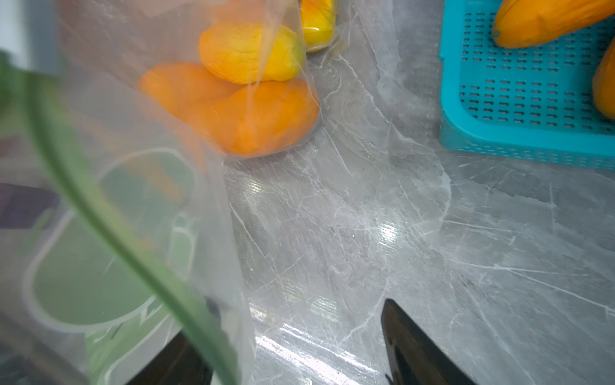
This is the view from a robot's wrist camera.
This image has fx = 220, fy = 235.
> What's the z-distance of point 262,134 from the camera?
~9.1 inches.
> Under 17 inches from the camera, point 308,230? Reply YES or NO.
YES.
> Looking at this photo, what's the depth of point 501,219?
~9.1 inches.
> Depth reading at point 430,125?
~10.4 inches.
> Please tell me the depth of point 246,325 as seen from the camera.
~10.2 inches.
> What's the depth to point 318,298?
~9.9 inches.
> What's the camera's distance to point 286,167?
~11.5 inches.
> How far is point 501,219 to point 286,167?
~9.8 inches.
